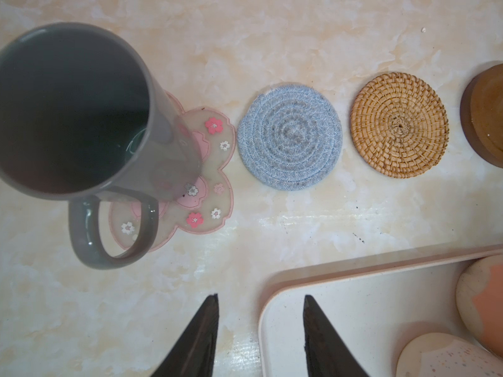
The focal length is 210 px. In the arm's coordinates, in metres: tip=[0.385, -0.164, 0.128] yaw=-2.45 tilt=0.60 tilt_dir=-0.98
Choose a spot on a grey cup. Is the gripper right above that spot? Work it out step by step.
Grey cup: pixel (81, 131)
Spot straight below the gripper: (253, 255)
Error right in the image ≈ -0.124 m
Error up in the image ≈ 0.093 m
Image right, in the arm's axes = (cos(yaw), sin(yaw)) = (cos(-2.45), sin(-2.45)) = (-0.770, -0.638)
Image up, in the arm's axes = (-sin(yaw), cos(yaw)) = (0.638, -0.770)
Move = error right × image right + error up × image up = -0.124 × (-0.770, -0.638) + 0.093 × (0.638, -0.770) = (0.155, 0.008) m
Target = tip + move = (0.385, -0.164) + (0.155, 0.008) = (0.540, -0.156) m
Distance to move = √(0.155² + 0.008²) = 0.155 m
Lined up (within 0.02 m)? 0.155 ≥ 0.02, so no
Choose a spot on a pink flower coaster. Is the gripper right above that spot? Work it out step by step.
Pink flower coaster: pixel (198, 212)
Spot straight below the gripper: (253, 255)
Error right in the image ≈ -0.054 m
Error up in the image ≈ 0.040 m
Image right, in the arm's axes = (cos(yaw), sin(yaw)) = (cos(-2.45), sin(-2.45)) = (-0.770, -0.638)
Image up, in the arm's axes = (-sin(yaw), cos(yaw)) = (0.638, -0.770)
Move = error right × image right + error up × image up = -0.054 × (-0.770, -0.638) + 0.040 × (0.638, -0.770) = (0.067, 0.004) m
Target = tip + move = (0.385, -0.164) + (0.067, 0.004) = (0.452, -0.160) m
Distance to move = √(0.067² + 0.004²) = 0.067 m
Lined up (within 0.02 m)? 0.067 ≥ 0.02, so no
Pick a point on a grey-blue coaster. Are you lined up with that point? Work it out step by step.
Grey-blue coaster: pixel (288, 130)
Spot straight below the gripper: (253, 255)
Error right in the image ≈ 0.036 m
Error up in the image ≈ 0.118 m
Image right, in the arm's axes = (cos(yaw), sin(yaw)) = (cos(-2.45), sin(-2.45)) = (-0.770, -0.638)
Image up, in the arm's axes = (-sin(yaw), cos(yaw)) = (0.638, -0.770)
Move = error right × image right + error up × image up = 0.036 × (-0.770, -0.638) + 0.118 × (0.638, -0.770) = (0.048, -0.114) m
Target = tip + move = (0.385, -0.164) + (0.048, -0.114) = (0.433, -0.278) m
Distance to move = √(0.048² + (-0.114)²) = 0.124 m
Lined up (within 0.02 m)? 0.124 ≥ 0.02, so no
